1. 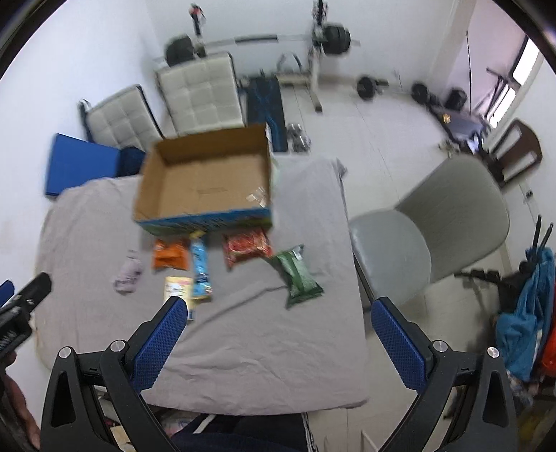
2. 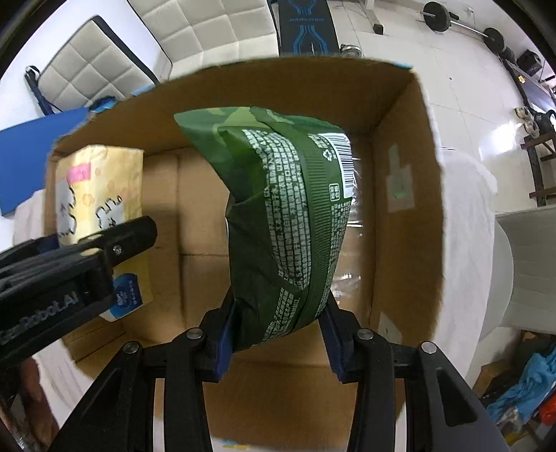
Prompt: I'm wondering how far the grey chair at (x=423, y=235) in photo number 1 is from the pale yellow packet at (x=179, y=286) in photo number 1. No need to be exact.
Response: Around 92 cm

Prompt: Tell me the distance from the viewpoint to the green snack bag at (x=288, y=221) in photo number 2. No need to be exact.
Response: Around 6 cm

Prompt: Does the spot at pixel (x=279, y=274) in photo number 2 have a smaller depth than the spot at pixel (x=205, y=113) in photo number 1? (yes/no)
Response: Yes

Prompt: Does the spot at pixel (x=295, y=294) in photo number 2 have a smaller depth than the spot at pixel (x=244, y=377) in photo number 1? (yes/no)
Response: Yes

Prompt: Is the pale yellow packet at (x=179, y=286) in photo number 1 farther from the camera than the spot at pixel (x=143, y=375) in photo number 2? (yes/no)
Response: Yes

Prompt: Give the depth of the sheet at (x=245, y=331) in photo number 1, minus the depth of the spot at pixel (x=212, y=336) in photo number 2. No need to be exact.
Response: 36 cm

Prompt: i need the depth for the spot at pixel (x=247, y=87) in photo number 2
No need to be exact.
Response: Around 11 cm

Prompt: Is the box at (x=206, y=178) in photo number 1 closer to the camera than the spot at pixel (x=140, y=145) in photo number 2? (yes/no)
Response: No

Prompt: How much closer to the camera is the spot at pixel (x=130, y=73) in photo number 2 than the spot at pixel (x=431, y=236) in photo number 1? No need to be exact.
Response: 27 cm

